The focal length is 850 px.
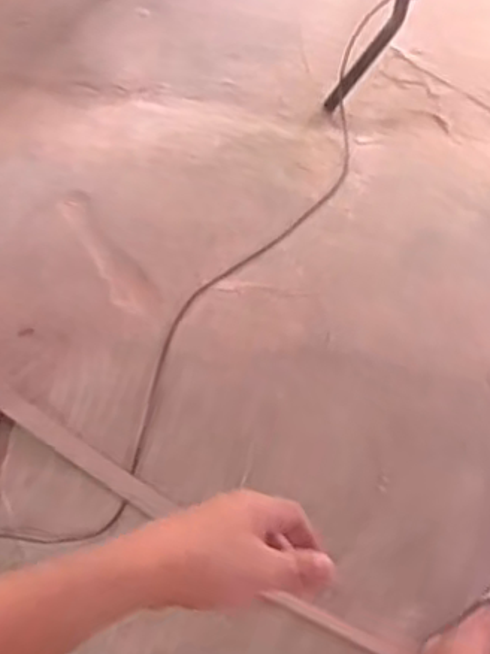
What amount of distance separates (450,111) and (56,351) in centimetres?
99.1

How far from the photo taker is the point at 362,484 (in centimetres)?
151.3

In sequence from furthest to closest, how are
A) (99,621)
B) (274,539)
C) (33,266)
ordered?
(33,266) → (274,539) → (99,621)

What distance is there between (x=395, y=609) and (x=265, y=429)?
1.225 ft

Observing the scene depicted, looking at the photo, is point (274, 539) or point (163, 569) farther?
point (274, 539)

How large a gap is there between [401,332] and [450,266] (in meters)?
0.187

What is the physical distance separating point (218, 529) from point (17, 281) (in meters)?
1.251

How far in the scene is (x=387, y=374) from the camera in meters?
1.598

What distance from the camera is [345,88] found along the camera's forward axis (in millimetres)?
1910

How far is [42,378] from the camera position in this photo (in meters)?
1.609

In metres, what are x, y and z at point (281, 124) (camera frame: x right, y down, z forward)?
(0.080, -0.452, 1.907)

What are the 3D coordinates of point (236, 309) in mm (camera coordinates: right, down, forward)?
(-18, -33, 1654)

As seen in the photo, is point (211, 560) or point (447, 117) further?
point (447, 117)

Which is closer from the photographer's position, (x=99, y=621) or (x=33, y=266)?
(x=99, y=621)

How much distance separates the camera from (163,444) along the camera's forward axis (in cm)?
154.4

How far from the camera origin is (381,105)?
1952 millimetres

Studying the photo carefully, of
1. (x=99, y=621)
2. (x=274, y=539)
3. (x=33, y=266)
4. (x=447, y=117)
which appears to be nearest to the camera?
(x=99, y=621)

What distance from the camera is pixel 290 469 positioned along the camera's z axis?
151.2 cm

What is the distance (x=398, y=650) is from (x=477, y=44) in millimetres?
1394

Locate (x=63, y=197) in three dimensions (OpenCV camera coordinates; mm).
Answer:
(-387, -275, 1792)

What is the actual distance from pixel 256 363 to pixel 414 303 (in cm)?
34.5

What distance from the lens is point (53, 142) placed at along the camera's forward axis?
186.3 centimetres

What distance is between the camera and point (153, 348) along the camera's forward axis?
1616mm
